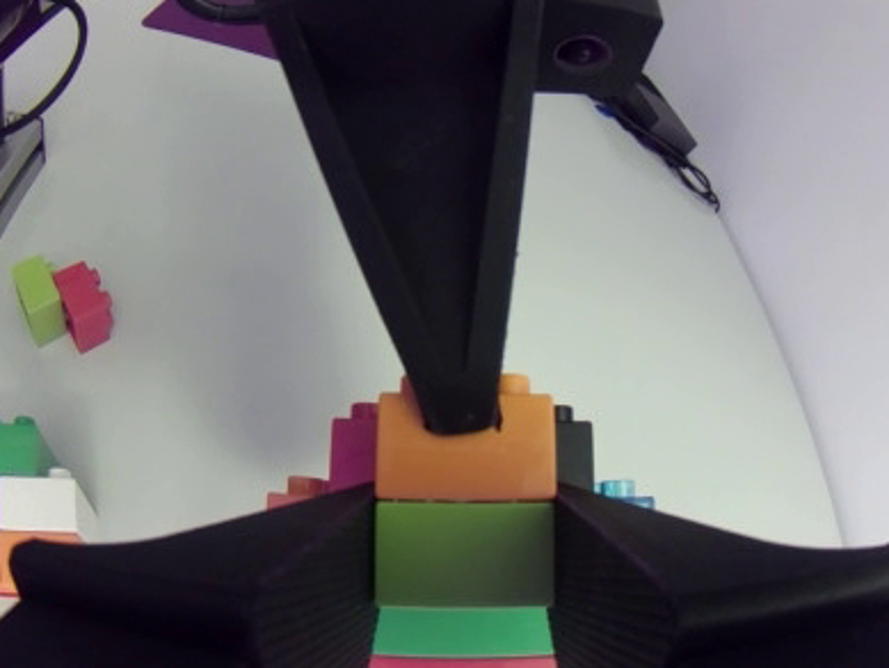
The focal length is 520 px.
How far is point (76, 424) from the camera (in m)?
0.194
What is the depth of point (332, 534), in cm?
6.7
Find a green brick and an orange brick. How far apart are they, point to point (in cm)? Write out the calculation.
Green brick: at (462, 552), depth ≈ 8.8 cm
Orange brick: at (487, 467), depth ≈ 9.1 cm
Difference across the image ≈ 1.6 cm
Depth difference = 9.1 − 8.8 = 0.3 cm
Straight-line distance = √(difference across the image² + depth difference²) = √(1.6² + 0.3²) = 1.6 cm
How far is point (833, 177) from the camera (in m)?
0.636
